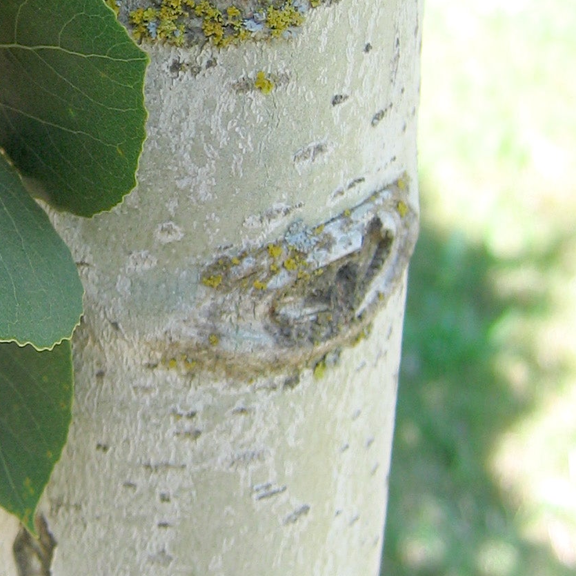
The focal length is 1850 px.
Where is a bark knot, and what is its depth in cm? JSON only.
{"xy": [299, 291], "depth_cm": 42.7}
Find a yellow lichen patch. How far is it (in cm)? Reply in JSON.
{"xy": [213, 1], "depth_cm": 40.0}
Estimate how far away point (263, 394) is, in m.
0.434
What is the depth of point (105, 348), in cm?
43.0
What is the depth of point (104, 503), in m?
0.444
